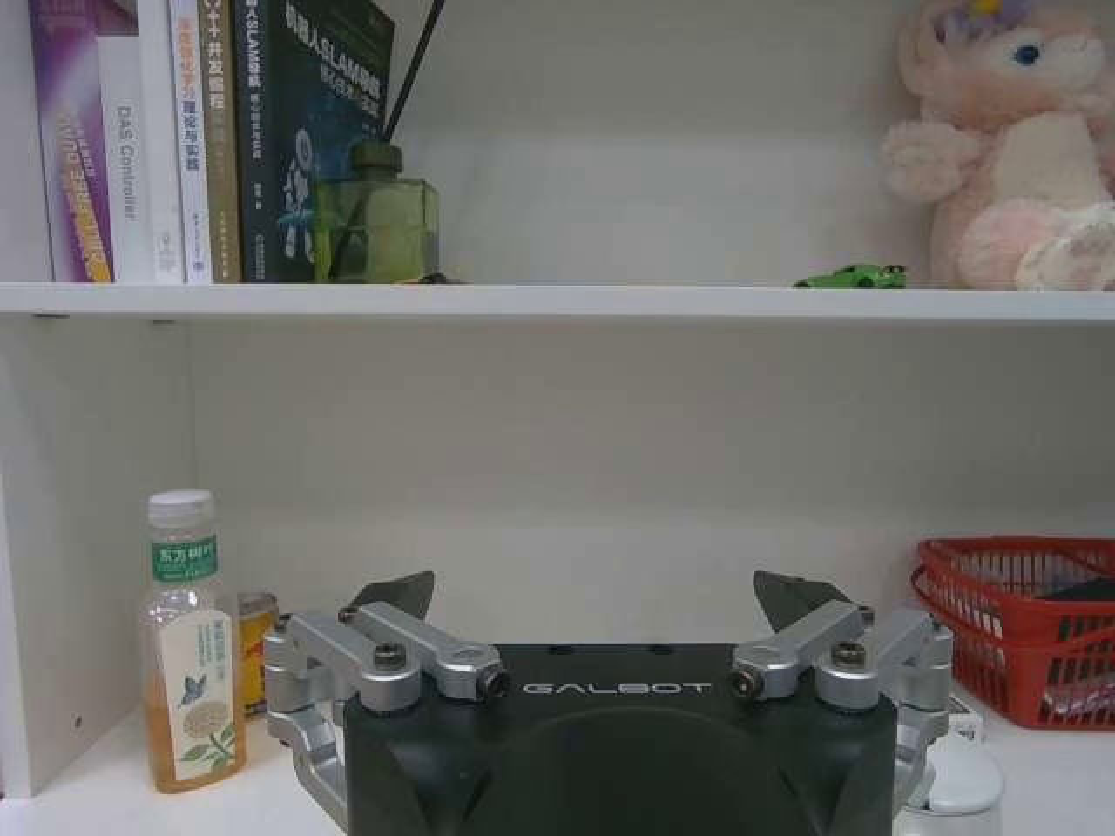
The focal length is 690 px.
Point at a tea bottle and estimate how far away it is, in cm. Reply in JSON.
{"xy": [189, 647], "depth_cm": 46.3}
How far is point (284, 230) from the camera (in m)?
0.491
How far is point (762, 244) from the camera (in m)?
0.665
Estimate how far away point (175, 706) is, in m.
0.463
